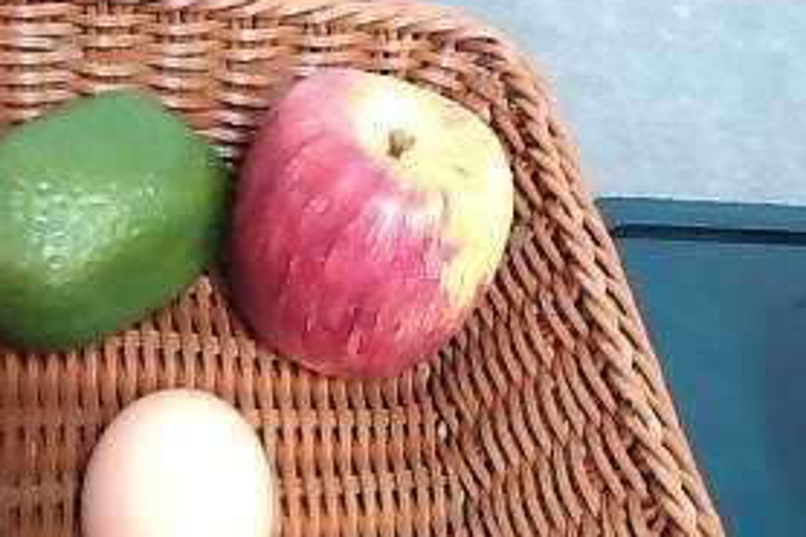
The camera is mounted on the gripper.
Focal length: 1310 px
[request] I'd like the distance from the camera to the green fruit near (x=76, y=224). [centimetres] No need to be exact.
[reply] 30 centimetres
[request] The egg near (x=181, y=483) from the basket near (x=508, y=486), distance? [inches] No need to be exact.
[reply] 4 inches
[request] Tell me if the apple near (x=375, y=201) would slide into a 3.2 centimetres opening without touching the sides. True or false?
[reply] False
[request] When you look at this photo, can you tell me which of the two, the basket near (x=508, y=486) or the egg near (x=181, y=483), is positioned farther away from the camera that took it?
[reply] The basket
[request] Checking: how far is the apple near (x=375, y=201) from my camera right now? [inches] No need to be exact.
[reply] 12 inches
